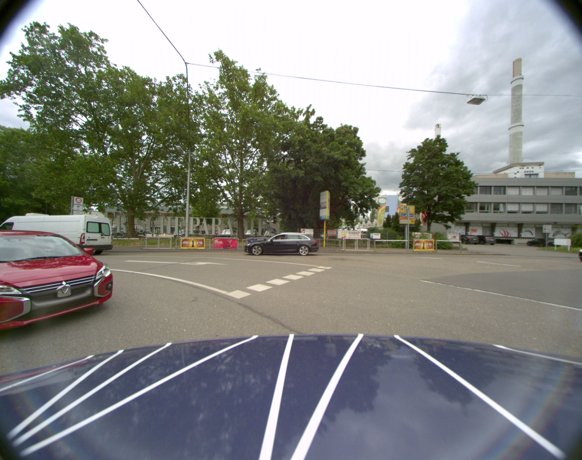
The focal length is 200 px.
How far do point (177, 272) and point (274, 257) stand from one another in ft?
18.7

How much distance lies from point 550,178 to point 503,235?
12161 millimetres

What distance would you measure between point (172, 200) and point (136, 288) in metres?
22.5

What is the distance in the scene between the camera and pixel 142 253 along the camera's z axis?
15314 millimetres

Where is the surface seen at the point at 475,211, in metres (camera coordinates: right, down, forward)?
(35.62, -4.08, 39.83)

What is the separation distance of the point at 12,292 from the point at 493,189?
183 feet

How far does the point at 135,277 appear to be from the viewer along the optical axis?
22.3 ft

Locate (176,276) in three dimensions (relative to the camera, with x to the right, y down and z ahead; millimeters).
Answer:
(-3954, 1498, 6983)

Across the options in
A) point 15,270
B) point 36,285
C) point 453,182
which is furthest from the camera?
point 453,182

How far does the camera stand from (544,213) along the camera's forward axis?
38424 mm

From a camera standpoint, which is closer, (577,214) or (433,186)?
(433,186)

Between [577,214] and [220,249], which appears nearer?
[220,249]

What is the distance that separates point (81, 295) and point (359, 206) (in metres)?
22.1

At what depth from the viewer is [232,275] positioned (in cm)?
728

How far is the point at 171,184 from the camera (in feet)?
86.9

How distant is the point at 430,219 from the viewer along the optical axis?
72.2 ft

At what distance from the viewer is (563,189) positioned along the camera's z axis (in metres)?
37.9

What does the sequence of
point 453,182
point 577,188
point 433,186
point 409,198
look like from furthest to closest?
point 577,188
point 409,198
point 433,186
point 453,182

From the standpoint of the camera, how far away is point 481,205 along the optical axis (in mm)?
41013

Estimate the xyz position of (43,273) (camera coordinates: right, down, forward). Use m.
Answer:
(-4.10, 0.68, 3.38)

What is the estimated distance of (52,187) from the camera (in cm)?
1647

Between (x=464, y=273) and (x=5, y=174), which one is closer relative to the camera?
(x=464, y=273)

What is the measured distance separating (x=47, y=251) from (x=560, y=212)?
65050 millimetres
